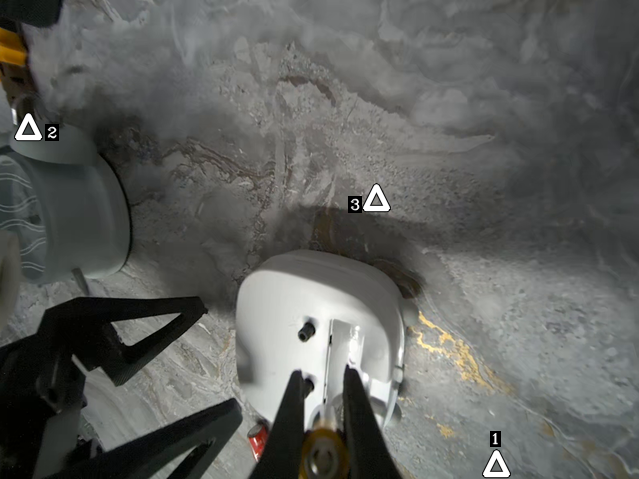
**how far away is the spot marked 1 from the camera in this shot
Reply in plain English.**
The distance from the camera to the spot marked 1 is 140 mm.

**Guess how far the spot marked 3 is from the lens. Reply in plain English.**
From where the picture was taken, the spot marked 3 is about 143 mm away.

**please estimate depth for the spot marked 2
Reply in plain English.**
The distance between the lens and the spot marked 2 is 203 mm.

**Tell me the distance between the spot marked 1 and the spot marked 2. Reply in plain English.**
Taking depth into account, the spot marked 1 and the spot marked 2 are 367 mm apart.

